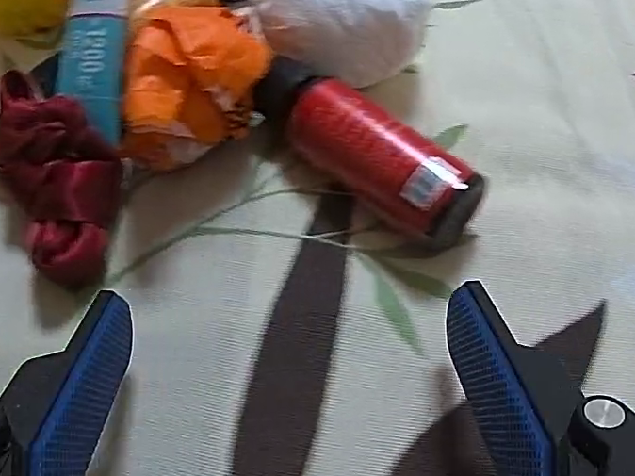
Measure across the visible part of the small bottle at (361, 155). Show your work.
Physical size ≈ 2.1 cm
Edge pixels: (343, 184), (389, 114)
Size in pixels = √((389 - 343)² + (184 - 114)²) = 84 px
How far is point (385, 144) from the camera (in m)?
0.14
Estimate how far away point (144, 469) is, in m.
0.11
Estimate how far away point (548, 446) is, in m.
0.07
